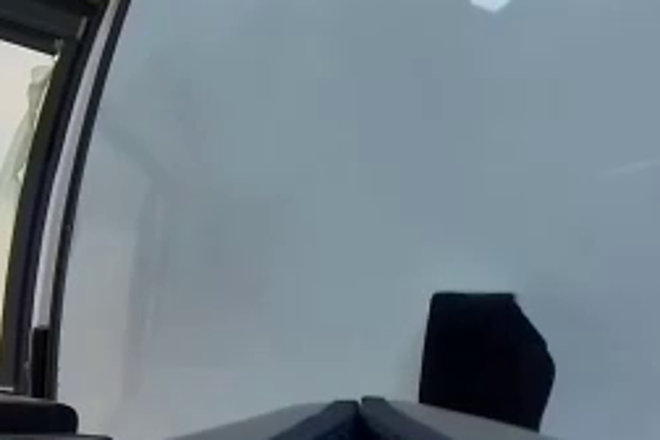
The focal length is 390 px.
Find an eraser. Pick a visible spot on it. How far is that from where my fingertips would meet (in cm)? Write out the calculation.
Where the fingertips would meet: at (336, 388), depth ≈ 10.7 cm
Eraser: at (488, 360), depth ≈ 21.8 cm
Forward = object depth - fingertip depth = 21.8 - 10.7 = 11.1 cm
Right of the fingertips ≈ 8.2 cm
Down from the fingertips ≈ 4.0 cm
Distance = sqrt(forward^2 + right^2 + down^2) = sqrt(11.1^2 + 8.2^2 + 4.0^2) = 14.4 cm
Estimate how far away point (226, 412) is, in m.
0.29
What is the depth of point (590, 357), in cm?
23.8
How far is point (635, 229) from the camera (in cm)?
24.6
